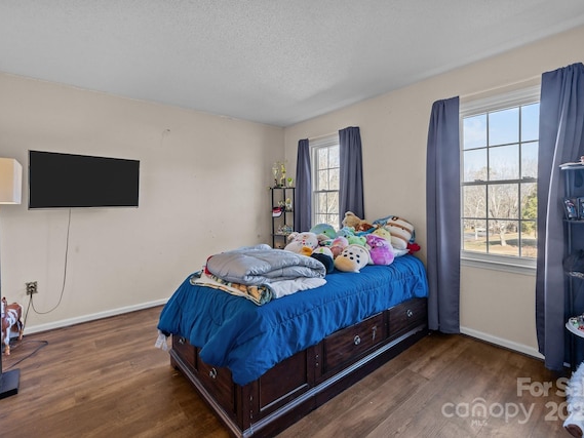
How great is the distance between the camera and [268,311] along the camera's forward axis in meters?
1.65

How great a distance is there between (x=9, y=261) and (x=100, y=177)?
3.70 feet

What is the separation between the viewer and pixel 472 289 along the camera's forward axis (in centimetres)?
278

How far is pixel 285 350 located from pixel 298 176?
3.19 metres

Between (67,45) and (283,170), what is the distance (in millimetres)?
2914

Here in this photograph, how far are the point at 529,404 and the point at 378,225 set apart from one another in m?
1.85

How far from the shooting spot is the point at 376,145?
3503 mm

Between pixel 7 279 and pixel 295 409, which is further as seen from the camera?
pixel 7 279

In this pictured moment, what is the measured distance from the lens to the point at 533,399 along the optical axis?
1.93 meters

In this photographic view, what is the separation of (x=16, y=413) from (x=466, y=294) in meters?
3.52

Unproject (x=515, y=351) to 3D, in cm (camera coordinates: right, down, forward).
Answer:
(190, 112, 251)

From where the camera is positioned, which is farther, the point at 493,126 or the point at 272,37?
the point at 493,126

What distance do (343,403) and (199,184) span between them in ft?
10.3

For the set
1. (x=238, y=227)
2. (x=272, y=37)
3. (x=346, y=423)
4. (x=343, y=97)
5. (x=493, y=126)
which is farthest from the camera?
(x=238, y=227)

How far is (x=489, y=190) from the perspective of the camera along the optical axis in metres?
2.72

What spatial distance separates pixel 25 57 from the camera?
8.46ft

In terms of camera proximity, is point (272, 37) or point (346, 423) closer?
point (346, 423)

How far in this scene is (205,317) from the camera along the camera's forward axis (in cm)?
184

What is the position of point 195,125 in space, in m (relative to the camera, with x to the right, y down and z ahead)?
(-1.29, -1.25, 4.01)

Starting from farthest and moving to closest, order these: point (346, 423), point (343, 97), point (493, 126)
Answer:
point (343, 97)
point (493, 126)
point (346, 423)

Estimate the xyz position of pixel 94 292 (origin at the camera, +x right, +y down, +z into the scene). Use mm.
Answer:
(-2200, 826, 3352)

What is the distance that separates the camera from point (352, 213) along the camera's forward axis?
11.8 ft

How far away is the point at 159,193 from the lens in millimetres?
3753
